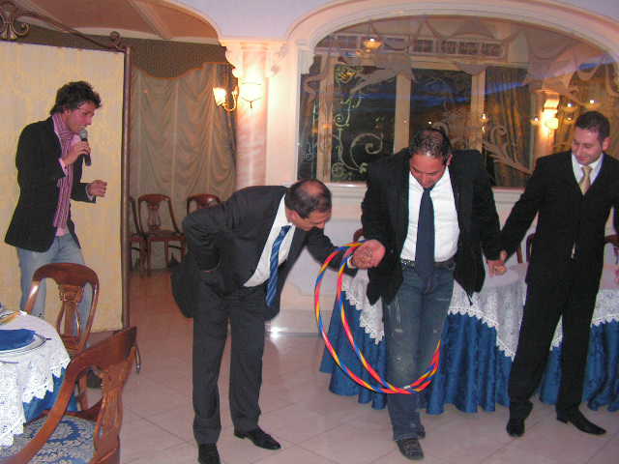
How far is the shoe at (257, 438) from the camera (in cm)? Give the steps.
Edges: (235, 429), (278, 449)
Physical size parallel to the image plane ≈ 25.0 cm
Size in the image = √((278 − 235)² + (449 − 429)²) = 47 px
Focal length ≈ 640 px
Distance from the camera = focal length × physical size ÷ size in the image = 640 × 25.0 ÷ 47 = 340.4 cm
